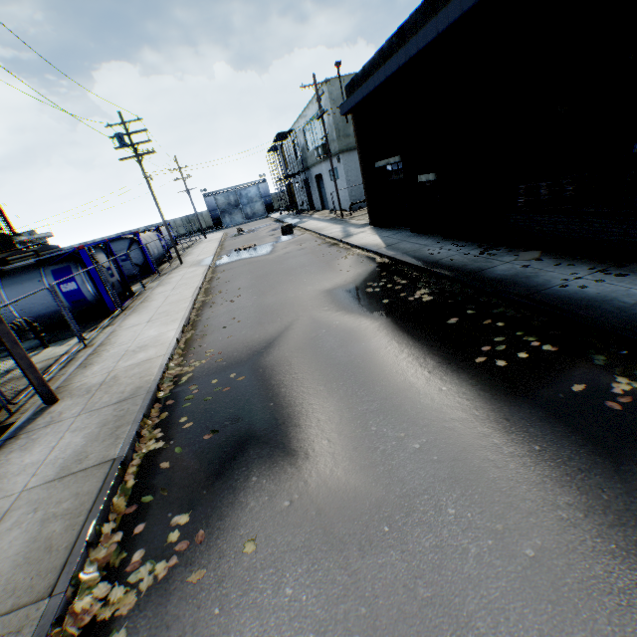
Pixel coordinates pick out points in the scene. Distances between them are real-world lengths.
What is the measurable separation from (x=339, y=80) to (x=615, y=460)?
29.2m

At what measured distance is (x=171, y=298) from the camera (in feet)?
46.3

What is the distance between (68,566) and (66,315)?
347 inches

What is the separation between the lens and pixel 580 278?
657 cm

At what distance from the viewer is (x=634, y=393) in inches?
154

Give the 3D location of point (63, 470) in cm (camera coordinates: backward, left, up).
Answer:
(-490, 393, -233)

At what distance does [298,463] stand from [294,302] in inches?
257

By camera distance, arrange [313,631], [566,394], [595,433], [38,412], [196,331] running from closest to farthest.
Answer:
[313,631] < [595,433] < [566,394] < [38,412] < [196,331]

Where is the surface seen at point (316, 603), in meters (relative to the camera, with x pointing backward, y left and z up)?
(-2.74, 0.02, -2.45)

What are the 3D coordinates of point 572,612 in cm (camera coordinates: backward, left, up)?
(-232, -185, -214)

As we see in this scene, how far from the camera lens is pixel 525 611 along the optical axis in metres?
2.38

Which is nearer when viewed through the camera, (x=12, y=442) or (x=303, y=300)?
(x=12, y=442)

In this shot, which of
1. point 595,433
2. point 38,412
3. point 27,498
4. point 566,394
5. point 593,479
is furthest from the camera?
point 38,412

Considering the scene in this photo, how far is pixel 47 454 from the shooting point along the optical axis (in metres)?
5.39

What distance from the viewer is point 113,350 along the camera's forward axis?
9461 mm

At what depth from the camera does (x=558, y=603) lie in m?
2.38

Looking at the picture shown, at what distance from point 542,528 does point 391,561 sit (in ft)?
4.55

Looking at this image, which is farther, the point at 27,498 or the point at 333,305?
the point at 333,305

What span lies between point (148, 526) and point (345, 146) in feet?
93.1

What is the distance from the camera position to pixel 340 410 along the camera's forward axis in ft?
16.2

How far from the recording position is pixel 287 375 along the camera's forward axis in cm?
624

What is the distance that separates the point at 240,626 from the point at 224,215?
202 feet

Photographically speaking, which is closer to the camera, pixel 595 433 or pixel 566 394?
pixel 595 433
